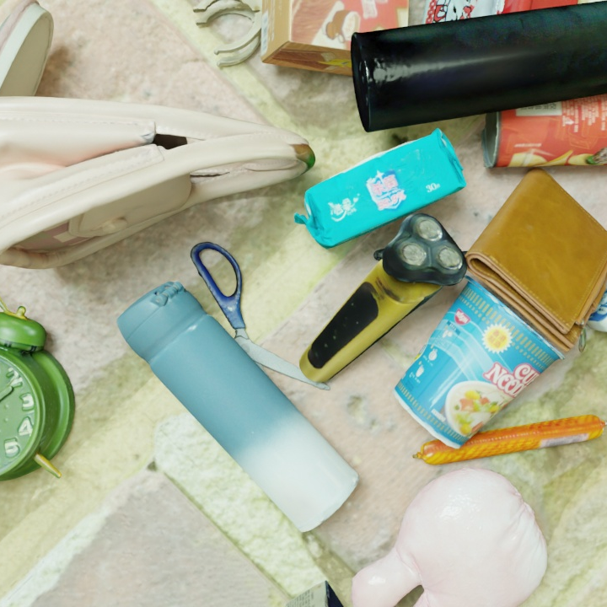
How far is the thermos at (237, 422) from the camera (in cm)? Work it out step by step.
Opposite edges: (139, 297), (337, 511)
True size across the line of sight: about 22.6 cm
Apparent size = sqrt((337 - 139)^2 + (511 - 297)^2) = 292 px
Focal length: about 770 px
Distance = focal length * true size / apparent size = 770 * 22.6 / 292 = 59.6 cm
